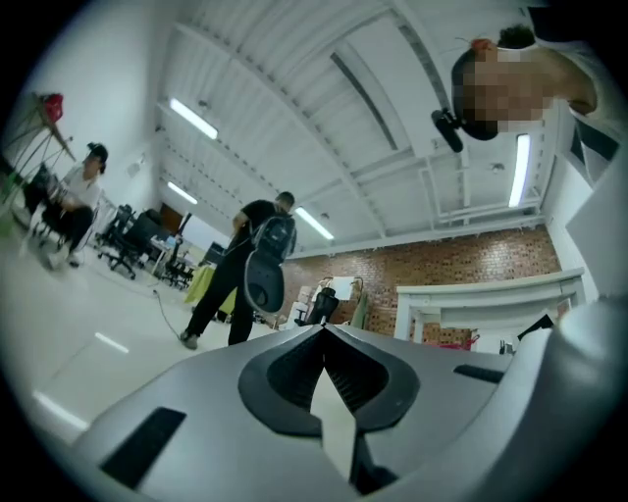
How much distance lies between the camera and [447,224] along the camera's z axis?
2.443m

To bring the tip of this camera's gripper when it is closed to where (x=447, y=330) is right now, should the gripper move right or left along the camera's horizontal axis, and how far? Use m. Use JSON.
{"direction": "right", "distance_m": 1.976}

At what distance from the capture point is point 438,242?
2.516 meters

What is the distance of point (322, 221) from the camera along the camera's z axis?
394.6 cm

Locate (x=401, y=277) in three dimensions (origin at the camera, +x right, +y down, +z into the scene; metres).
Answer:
(1.607, 0.537, 2.686)

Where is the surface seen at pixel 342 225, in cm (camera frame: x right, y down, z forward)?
(60.0, -65.4, 384.2)

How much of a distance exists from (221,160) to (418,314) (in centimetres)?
439.8

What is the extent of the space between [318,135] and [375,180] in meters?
1.246

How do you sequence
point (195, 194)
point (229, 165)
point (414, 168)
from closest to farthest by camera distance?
point (414, 168) → point (229, 165) → point (195, 194)

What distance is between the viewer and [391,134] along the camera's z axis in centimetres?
144.9

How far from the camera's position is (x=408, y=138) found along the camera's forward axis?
1.381m

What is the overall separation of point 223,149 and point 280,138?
1395 mm

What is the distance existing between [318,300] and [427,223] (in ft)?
9.275

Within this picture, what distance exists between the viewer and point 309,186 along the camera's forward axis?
3016 millimetres

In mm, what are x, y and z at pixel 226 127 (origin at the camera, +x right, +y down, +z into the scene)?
(-1790, -2348, 2057)

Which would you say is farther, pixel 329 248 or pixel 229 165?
pixel 329 248

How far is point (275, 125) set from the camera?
194.5 centimetres

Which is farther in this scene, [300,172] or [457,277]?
[300,172]

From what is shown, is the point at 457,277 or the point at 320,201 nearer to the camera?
the point at 457,277

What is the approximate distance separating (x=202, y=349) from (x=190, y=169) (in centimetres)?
477.1

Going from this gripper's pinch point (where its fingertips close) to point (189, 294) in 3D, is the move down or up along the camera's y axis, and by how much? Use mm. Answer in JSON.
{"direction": "down", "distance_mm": 574}

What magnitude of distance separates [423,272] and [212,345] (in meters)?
3.313

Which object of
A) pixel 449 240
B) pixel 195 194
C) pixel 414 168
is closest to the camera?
pixel 414 168

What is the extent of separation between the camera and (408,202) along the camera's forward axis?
2575 mm

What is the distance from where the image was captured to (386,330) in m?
2.360

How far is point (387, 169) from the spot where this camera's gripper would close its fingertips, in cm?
272.8

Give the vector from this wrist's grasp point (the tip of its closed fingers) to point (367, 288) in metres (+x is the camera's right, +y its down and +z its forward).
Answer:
(1.012, 0.768, 2.955)
